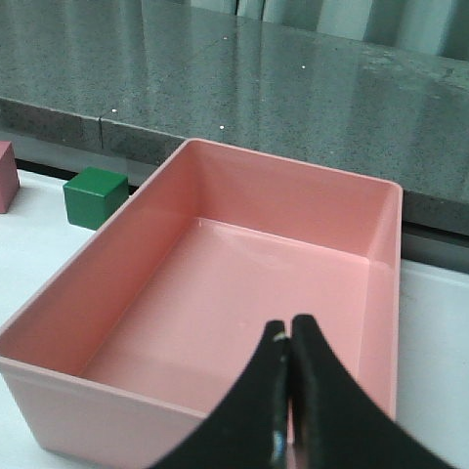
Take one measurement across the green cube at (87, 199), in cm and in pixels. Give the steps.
True size: about 7.2 cm
Endpoints: (68, 219), (114, 173)
Size in the image = sqrt((114 - 68)^2 + (219 - 173)^2) = 65 px
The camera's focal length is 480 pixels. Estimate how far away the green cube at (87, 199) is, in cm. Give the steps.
Depth = focal length * true size / size in the image = 480 * 7.2 / 65 = 53.2 cm
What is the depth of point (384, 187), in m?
0.503
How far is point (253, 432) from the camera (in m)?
0.069
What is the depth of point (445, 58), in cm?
100.2
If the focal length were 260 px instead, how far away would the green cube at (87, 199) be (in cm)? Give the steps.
Depth = focal length * true size / size in the image = 260 * 7.2 / 65 = 28.8 cm
